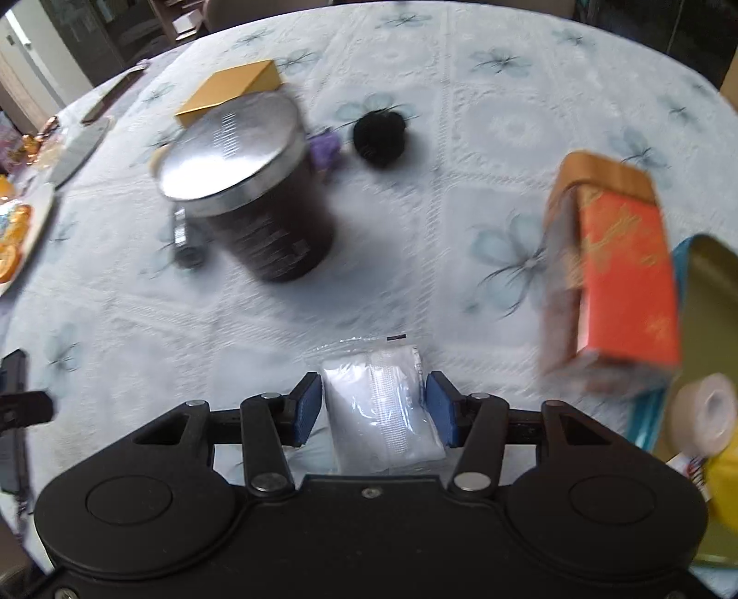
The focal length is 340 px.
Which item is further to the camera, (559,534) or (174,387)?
(174,387)

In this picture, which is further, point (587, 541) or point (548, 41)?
point (548, 41)

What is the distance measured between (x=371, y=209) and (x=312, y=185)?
2.54 inches

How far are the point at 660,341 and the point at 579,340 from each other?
4.1 centimetres

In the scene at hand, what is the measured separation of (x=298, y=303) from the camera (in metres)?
0.205

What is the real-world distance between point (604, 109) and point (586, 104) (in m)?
0.023

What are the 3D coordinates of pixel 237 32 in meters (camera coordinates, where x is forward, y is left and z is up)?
(0.445, 0.241, 0.483)

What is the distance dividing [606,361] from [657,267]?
5.5cm

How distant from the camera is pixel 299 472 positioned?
16.5 centimetres

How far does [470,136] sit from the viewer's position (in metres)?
0.244

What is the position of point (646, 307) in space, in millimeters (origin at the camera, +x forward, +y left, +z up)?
(112, -117, -2)

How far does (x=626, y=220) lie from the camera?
12.9 centimetres

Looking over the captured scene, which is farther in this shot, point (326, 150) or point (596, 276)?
point (326, 150)

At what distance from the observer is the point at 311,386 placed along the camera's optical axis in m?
0.123

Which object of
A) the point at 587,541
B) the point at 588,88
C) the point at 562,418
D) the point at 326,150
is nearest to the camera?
the point at 587,541

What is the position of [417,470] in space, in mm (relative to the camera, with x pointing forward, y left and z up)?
(143, -21, -77)

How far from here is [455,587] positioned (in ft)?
0.110

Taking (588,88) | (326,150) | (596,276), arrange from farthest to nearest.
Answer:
(588,88) → (326,150) → (596,276)

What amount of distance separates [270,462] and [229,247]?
137mm

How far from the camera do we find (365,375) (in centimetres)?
13.3

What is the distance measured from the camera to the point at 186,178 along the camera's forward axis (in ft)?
0.446

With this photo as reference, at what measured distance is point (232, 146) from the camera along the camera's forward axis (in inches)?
5.45

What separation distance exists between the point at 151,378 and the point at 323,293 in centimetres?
13.7
